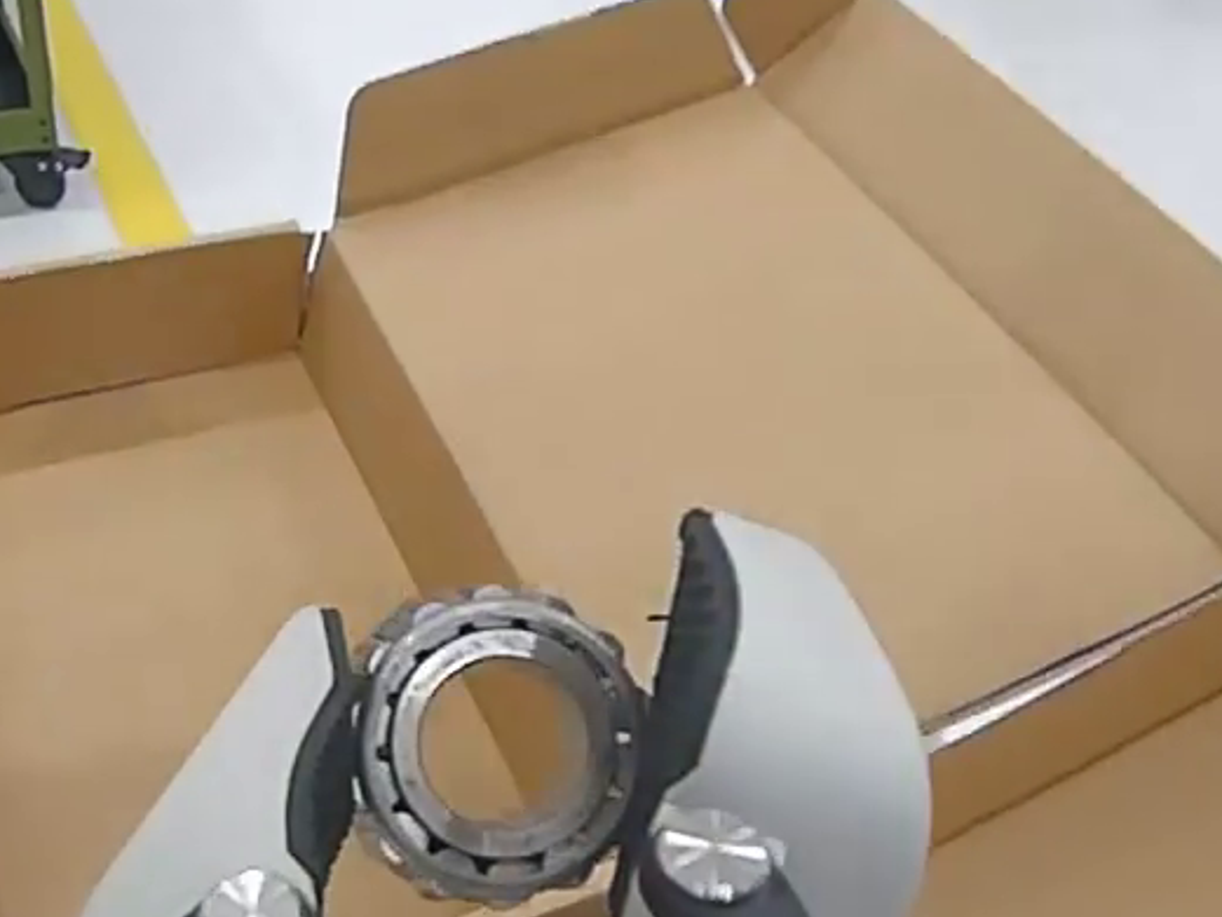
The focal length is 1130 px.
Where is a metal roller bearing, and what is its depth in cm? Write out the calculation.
Location: (446, 852)
Edge pixels: (485, 901), (509, 592)
Span in the image = sqrt((509 - 485)^2 + (901 - 592)^2) = 310 px
True span ≈ 3.3 cm
Distance from the camera = focal length * true span / span in the image = 1130 * 3.3 / 310 = 12.0 cm
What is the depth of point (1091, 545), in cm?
34.9
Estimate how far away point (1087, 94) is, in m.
2.117
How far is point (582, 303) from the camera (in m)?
0.431
